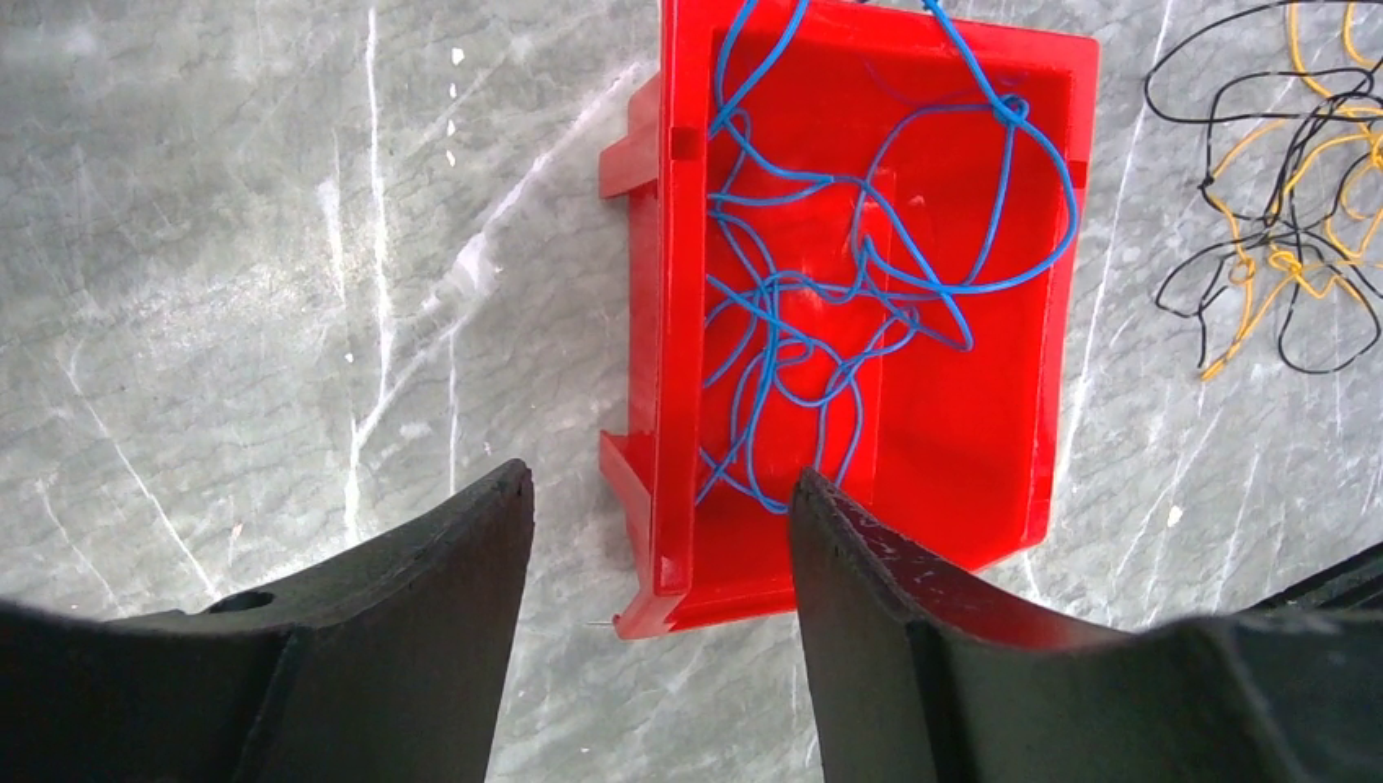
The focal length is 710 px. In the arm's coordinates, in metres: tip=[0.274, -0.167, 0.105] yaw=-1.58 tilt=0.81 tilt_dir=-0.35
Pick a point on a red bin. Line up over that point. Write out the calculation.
Red bin: at (948, 477)
Spot straight below the gripper: (578, 411)
Gap right in the picture ≈ 0.117 m
Gap up in the picture ≈ -0.021 m
Picture right, in the arm's axes = (cos(yaw), sin(yaw)) = (cos(-1.58), sin(-1.58)) = (-0.009, -1.000)
Picture up, in the arm's axes = (-sin(yaw), cos(yaw)) = (1.000, -0.009)
Move = gap right · picture right + gap up · picture up = 0.117 · (-0.009, -1.000) + (-0.021) · (1.000, -0.009) = (-0.022, -0.117) m
Goal = tip + move = (0.274, -0.167) + (-0.022, -0.117) = (0.252, -0.284) m
Distance to move = √((-0.022)² + (-0.117)²) = 0.119 m
Lined up to begin with (within 0.02 m)? 0.119 ≥ 0.02, so no
